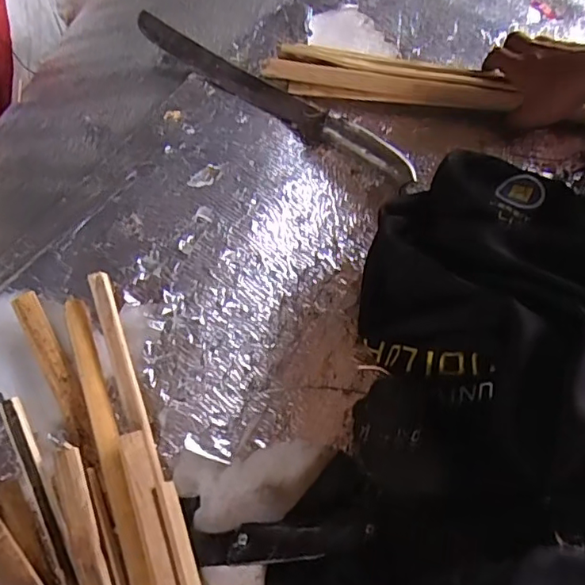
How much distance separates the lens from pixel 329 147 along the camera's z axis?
2.071ft

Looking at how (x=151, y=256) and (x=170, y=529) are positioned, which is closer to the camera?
(x=170, y=529)

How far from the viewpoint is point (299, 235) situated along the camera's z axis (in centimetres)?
57.4

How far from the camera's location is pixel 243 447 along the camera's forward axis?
0.48 meters

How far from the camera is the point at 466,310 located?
1.426 feet

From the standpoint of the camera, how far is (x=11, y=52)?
0.95m

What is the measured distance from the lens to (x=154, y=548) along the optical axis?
1.350 ft

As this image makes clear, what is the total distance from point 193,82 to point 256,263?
0.842 feet

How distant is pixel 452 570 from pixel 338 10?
663 mm

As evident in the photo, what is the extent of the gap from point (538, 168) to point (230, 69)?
1.271 feet

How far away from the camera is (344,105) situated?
66.4 cm

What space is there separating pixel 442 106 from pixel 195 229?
336 mm

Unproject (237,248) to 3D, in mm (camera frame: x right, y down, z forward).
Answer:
(-54, -43, 547)

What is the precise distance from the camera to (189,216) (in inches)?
21.91

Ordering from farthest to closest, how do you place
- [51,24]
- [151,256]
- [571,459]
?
[51,24], [151,256], [571,459]

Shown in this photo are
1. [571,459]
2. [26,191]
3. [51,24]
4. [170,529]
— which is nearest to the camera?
[571,459]

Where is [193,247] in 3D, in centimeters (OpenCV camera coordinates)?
(-9.5, -4.3, 53.8)

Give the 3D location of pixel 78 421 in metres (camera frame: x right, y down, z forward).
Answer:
(-0.175, 0.105, 0.466)

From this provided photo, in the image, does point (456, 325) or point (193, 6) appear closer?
point (456, 325)

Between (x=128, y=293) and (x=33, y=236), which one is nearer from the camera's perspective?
(x=128, y=293)

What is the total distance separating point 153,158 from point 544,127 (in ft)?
1.45

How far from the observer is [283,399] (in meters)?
0.50

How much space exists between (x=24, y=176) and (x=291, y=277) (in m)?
0.33
